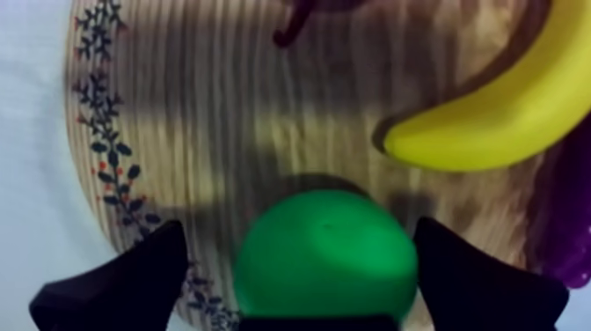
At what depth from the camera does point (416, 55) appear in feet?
0.42

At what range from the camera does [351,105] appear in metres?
0.14

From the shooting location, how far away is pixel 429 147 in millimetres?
119

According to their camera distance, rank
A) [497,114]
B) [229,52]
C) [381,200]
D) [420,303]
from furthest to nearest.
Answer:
[420,303] → [381,200] → [229,52] → [497,114]

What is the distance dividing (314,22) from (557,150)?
138 mm

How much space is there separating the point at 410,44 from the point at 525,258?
0.15 metres

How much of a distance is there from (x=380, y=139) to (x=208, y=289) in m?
0.11

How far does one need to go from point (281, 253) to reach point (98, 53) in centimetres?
10.9

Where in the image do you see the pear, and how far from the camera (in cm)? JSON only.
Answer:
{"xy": [325, 265], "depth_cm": 10.0}

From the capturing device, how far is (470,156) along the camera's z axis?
0.12m

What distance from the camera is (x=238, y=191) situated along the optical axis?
5.92 inches

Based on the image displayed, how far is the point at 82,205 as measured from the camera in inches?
6.24

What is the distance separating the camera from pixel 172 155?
0.463 ft

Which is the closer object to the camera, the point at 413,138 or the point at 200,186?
the point at 413,138

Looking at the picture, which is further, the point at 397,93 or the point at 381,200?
the point at 381,200

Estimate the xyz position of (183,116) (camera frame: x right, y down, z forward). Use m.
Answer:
(-0.047, -0.021, 0.136)

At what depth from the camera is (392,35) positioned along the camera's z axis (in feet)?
0.42

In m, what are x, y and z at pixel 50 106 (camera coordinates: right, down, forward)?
(-0.125, -0.032, 0.138)

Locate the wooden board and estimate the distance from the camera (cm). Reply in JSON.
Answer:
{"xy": [203, 114], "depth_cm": 13.7}
